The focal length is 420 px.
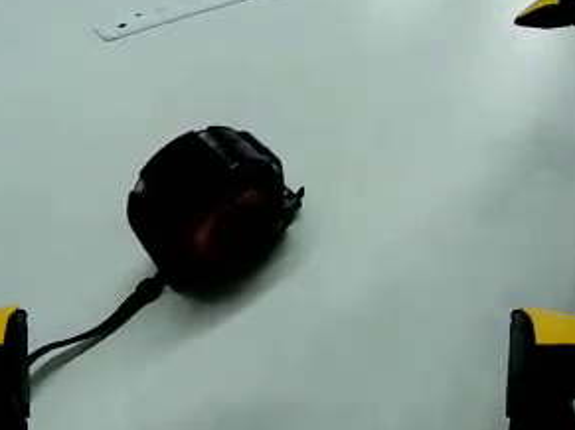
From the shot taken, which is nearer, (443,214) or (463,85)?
(443,214)

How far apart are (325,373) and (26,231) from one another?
230mm

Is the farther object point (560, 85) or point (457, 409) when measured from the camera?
point (560, 85)

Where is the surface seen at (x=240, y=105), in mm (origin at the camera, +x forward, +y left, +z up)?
(387, 46, 104)

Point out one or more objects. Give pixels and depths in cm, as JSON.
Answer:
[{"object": "tape measure", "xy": [210, 206], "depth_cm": 20.9}]

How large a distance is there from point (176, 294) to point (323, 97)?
247mm

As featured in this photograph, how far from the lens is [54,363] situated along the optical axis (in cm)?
21.5

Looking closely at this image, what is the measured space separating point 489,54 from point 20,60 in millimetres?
631

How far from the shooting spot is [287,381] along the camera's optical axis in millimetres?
227

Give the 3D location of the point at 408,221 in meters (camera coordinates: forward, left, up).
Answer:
(0.307, -0.090, -0.007)

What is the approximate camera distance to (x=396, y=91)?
1.384ft

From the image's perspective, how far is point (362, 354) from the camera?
24.0 cm

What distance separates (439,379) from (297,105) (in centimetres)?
27.7

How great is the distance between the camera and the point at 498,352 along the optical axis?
239mm

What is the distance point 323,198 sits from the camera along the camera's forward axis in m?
0.318

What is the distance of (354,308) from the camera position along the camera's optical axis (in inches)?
10.24

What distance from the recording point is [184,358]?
231mm

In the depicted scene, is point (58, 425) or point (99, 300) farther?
point (99, 300)
